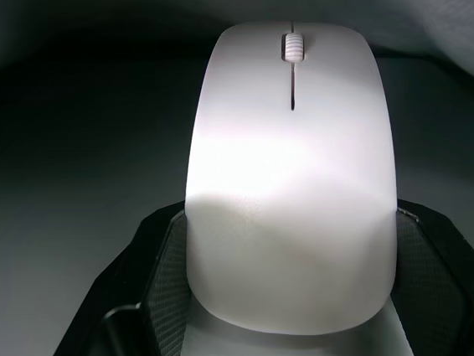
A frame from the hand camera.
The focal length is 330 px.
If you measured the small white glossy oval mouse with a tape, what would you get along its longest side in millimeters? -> The length of the small white glossy oval mouse is about 87 millimeters.
